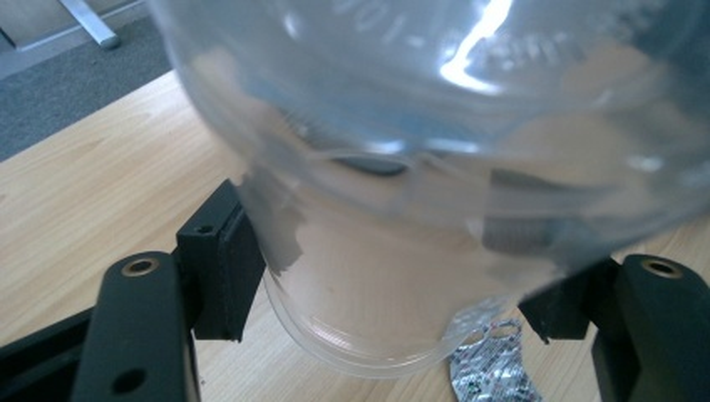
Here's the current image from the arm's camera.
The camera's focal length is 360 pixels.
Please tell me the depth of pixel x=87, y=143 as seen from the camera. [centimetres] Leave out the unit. 35.9
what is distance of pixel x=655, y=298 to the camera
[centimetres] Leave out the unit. 6.1
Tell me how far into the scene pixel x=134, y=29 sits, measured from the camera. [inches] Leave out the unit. 54.1
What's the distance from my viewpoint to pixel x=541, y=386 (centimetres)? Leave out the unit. 27.1
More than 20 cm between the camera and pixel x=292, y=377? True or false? true
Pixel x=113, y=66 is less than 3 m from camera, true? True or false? true
